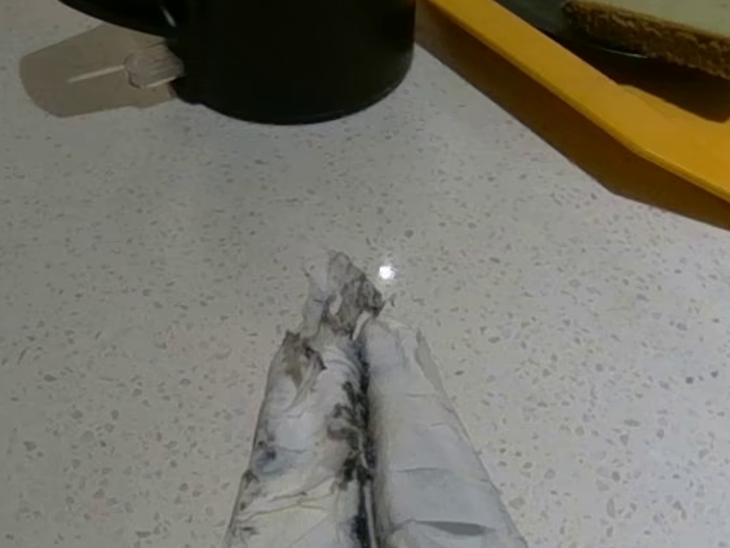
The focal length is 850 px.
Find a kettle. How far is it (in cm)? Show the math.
Location: (286, 9)
Endpoints: (98, 19), (414, 19)
Span in pixels = 414 − 98 = 316 px
Physical span ≈ 16.2 cm
Depth = focal length × physical span ÷ span in pixels = 850 × 16.2 ÷ 316 = 43.6 cm
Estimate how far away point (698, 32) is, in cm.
41.9
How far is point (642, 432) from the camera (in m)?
0.326
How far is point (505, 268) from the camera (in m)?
0.381
